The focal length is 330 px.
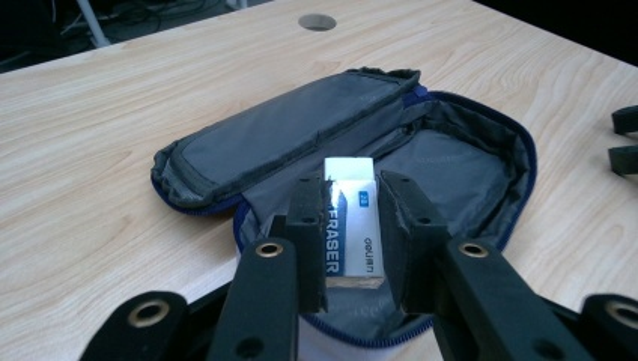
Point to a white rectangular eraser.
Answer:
[349,218]

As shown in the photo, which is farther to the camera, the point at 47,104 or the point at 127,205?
the point at 47,104

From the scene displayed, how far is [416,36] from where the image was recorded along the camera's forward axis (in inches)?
16.42

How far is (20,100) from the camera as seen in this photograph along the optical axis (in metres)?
0.294

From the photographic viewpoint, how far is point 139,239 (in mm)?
212

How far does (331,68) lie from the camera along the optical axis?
0.357 m

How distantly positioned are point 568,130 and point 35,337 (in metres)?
0.435

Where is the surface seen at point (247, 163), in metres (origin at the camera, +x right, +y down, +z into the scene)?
(-0.045, -0.011, 0.208)

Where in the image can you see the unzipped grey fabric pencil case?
(452, 161)

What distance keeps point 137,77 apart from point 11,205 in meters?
0.163

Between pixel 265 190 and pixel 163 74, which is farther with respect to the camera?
pixel 163 74

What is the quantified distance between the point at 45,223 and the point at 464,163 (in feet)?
0.985

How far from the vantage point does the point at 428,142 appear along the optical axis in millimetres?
273

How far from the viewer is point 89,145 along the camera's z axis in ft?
0.865

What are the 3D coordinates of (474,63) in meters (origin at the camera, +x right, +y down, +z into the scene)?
(0.183, -0.138, 0.382)

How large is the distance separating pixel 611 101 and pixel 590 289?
25.1 cm

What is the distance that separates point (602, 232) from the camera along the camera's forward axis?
23.8cm

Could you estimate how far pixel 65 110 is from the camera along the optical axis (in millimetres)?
289

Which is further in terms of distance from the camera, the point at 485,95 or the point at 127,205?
the point at 485,95
